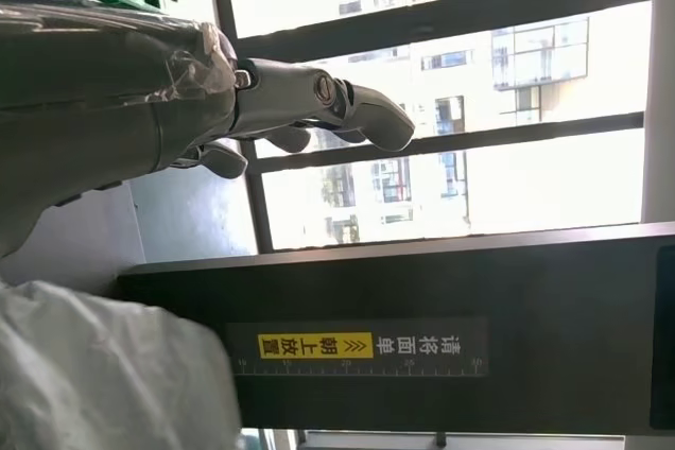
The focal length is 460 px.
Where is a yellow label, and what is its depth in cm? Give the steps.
Location: (286, 345)
Endpoints: (259, 347), (373, 345)
Size in the image = √((373 − 259)² + (347 − 345)²) = 114 px
Physical size ≈ 9.3 cm
Depth = focal length × physical size / size in the image = 460 × 9.3 / 114 = 37.5 cm
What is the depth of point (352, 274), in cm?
34.9
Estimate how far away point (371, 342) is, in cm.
35.6
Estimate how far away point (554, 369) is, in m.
0.33
